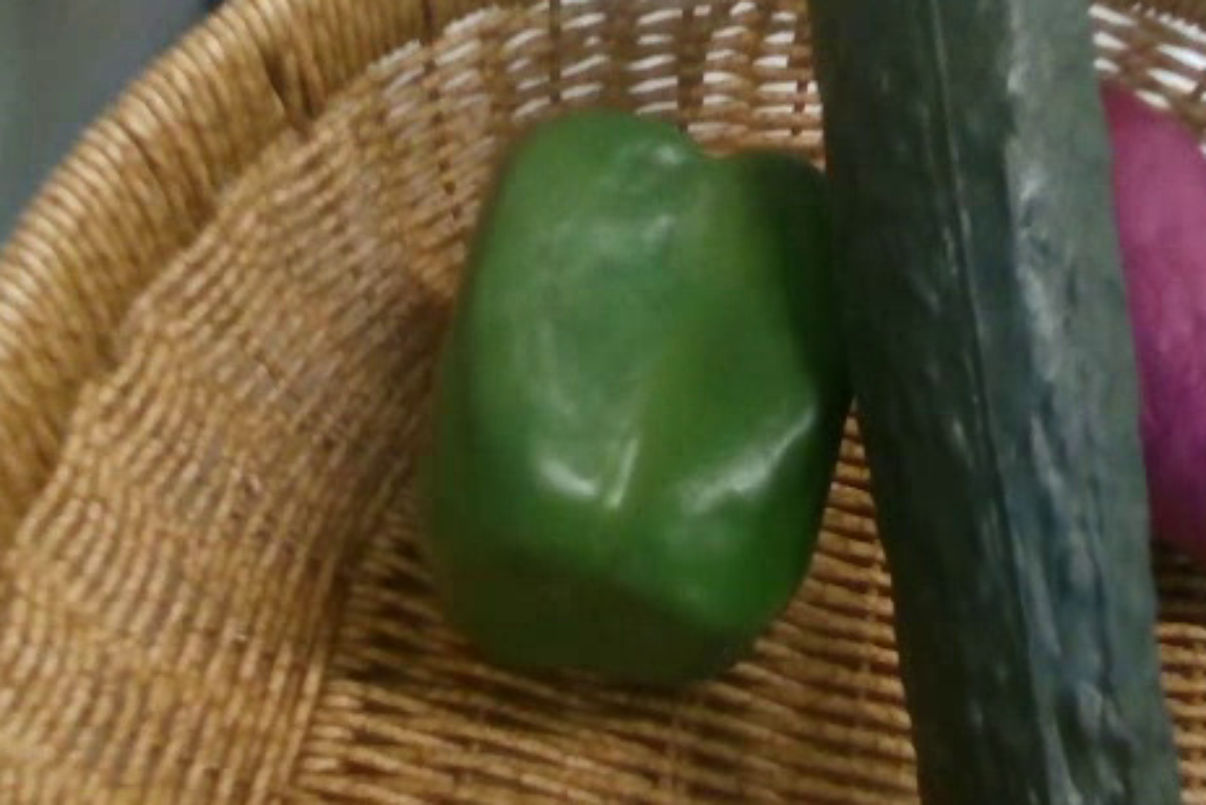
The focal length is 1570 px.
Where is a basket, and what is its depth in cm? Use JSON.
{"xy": [178, 769], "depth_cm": 24.7}
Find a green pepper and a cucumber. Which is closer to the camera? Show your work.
Green pepper: at (642, 405), depth: about 22.7 cm
Cucumber: at (965, 136), depth: about 19.9 cm
Comparison: 19.9 < 22.7
Closer: cucumber
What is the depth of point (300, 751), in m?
0.261
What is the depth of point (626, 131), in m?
0.249
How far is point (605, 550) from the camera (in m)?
0.225
